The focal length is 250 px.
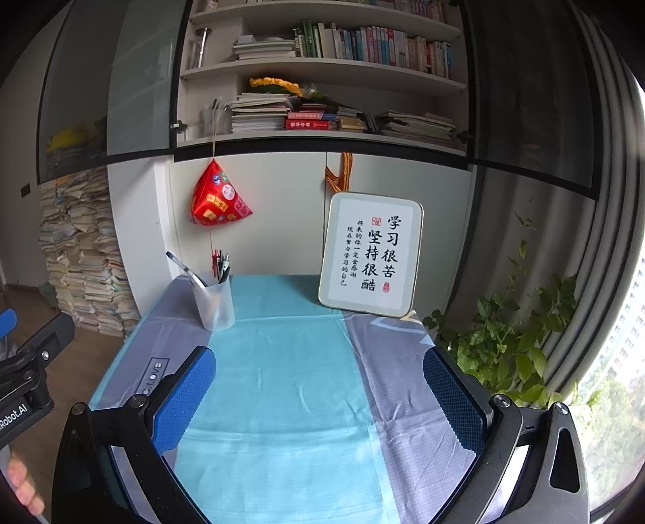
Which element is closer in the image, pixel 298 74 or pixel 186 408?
pixel 186 408

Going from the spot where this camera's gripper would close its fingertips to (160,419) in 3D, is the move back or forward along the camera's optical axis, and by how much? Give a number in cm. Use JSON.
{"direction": "back", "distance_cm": 7.2}

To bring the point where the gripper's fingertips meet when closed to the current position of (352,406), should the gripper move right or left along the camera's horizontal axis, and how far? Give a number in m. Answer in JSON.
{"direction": "right", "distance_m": 0.043}

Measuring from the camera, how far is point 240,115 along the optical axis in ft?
2.132

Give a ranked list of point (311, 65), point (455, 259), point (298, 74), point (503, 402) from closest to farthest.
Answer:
point (503, 402)
point (311, 65)
point (298, 74)
point (455, 259)

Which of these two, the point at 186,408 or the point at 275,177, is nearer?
the point at 186,408

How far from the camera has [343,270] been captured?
499 mm

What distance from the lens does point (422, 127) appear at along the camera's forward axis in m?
0.744

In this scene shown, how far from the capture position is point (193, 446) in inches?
8.78

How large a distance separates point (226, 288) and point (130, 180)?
0.605 meters

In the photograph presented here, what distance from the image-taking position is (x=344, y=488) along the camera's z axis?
196 millimetres

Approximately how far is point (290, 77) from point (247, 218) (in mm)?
568

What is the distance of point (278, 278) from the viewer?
0.612 m

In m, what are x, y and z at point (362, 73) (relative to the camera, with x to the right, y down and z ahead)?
(0.146, -0.699, 0.643)

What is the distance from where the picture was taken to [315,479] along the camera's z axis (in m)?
0.206

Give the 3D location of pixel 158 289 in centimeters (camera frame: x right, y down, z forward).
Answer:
(-61.2, 5.2, 79.6)

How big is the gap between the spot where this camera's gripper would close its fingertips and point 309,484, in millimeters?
205

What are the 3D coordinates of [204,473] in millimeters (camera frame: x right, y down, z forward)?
(-133, 227, 193)

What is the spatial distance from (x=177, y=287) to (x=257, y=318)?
0.838 ft

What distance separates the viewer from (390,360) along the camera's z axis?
37.9 centimetres

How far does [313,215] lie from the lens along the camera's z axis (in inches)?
30.30

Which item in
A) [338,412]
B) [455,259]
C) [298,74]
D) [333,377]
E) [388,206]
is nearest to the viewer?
[338,412]

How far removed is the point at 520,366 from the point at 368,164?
718 millimetres

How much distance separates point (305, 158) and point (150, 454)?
2.482 ft

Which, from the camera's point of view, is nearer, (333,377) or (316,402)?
(316,402)

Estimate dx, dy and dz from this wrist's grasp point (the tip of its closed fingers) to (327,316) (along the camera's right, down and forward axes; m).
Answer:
(0.013, 0.043, 0.353)

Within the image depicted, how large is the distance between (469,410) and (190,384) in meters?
0.102
